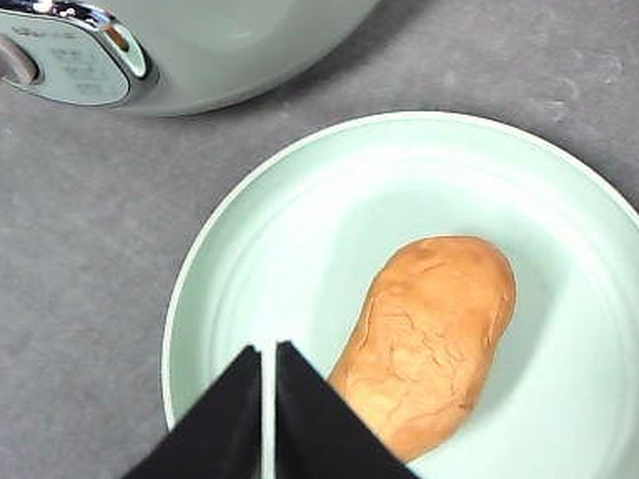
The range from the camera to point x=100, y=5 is 26 centimetres.
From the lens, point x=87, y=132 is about 38 centimetres away.
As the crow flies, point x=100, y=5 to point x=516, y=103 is 19 centimetres.
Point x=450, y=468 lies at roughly 30 centimetres from the camera.
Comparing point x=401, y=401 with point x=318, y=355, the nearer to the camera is point x=401, y=401.
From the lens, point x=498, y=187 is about 33 centimetres away.
